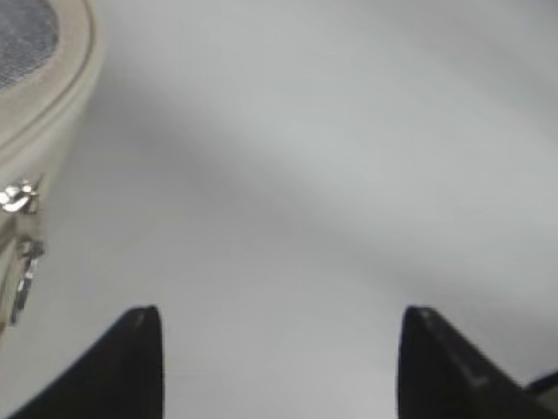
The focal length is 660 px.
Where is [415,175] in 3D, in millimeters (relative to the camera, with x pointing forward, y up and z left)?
(385, 20, -79)

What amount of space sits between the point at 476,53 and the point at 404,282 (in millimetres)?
205

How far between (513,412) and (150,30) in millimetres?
353

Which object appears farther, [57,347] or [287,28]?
[287,28]

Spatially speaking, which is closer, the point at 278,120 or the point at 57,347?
the point at 57,347

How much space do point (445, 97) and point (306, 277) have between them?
176 mm

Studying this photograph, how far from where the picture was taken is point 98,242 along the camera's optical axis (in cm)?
31.0

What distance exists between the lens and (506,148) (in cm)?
41.8

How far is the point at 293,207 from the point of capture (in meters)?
0.348

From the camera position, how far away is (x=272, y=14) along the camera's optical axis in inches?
16.89

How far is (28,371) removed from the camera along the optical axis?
272mm

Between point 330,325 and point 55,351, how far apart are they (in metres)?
0.123

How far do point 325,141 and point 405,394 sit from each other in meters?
0.275

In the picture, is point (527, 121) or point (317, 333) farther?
point (527, 121)

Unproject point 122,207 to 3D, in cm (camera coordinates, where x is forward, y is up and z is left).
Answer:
(32.3, 0.1, 7.7)

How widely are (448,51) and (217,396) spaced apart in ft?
0.964

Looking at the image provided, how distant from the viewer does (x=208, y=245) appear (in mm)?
322

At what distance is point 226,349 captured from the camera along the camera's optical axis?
294 mm

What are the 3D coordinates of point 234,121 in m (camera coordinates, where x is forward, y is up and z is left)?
(0.371, 0.050, 0.025)

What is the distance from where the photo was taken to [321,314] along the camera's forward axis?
316mm

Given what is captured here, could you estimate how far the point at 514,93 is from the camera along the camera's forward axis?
0.450 meters
